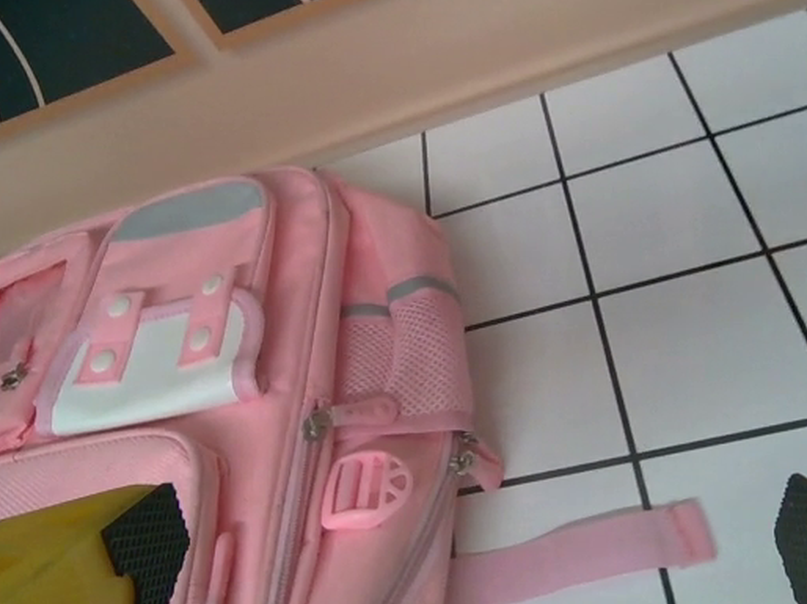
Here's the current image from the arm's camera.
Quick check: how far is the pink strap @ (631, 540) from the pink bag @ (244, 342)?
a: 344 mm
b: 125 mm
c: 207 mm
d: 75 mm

c: 207 mm

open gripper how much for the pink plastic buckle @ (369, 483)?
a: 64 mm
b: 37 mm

b: 37 mm

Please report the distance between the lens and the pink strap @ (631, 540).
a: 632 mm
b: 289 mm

b: 289 mm

